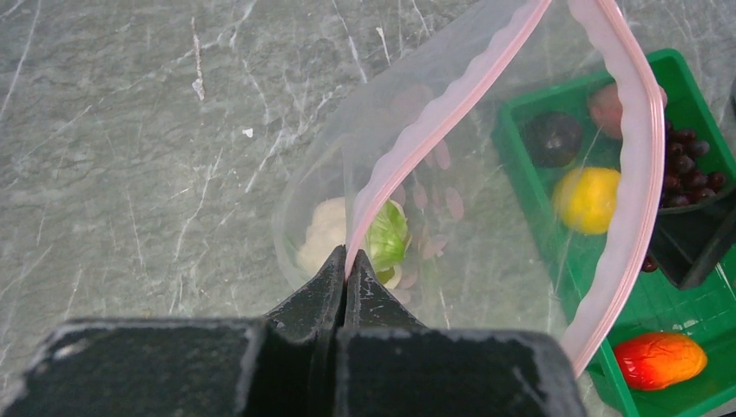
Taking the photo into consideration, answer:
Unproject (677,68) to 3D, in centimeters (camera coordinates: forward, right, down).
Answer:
(43.6, 36.6, -16.8)

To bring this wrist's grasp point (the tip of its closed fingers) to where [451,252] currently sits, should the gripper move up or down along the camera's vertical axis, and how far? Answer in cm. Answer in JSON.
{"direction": "down", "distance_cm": 3.0}

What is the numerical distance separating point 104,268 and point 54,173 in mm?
117

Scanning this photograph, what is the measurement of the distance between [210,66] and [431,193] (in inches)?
11.74

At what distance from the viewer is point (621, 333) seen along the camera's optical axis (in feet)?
1.44

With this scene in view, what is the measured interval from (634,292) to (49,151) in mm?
688

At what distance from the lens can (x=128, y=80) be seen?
0.42 m

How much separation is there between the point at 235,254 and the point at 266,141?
0.431 feet

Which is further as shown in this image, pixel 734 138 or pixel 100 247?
pixel 734 138

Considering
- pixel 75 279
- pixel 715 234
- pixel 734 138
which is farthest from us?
pixel 734 138

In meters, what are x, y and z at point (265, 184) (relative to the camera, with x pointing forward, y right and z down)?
(0.421, -0.114, -0.030)

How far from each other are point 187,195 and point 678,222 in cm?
45.1

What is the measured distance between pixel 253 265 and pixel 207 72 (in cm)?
23.0

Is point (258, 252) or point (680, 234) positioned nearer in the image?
point (680, 234)

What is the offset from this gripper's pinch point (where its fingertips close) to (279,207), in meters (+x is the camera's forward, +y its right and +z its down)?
(0.269, -0.091, -0.022)

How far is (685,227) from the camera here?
0.28 meters

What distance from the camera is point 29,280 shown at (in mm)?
379

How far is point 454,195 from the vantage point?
0.45 metres

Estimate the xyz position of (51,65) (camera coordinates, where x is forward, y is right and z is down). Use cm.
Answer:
(41.4, -35.3, -16.2)

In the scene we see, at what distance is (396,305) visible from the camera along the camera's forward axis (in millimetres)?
89

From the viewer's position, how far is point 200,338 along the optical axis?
0.03 metres

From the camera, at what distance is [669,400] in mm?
391

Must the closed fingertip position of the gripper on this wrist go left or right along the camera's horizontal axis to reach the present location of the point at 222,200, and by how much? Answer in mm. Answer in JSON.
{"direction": "left", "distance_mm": 153}

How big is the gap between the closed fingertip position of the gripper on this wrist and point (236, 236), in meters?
0.29

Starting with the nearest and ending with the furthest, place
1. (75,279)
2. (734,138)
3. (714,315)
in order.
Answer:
(75,279) → (714,315) → (734,138)

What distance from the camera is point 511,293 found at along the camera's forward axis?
434 mm

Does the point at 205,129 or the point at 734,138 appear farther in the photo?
the point at 734,138
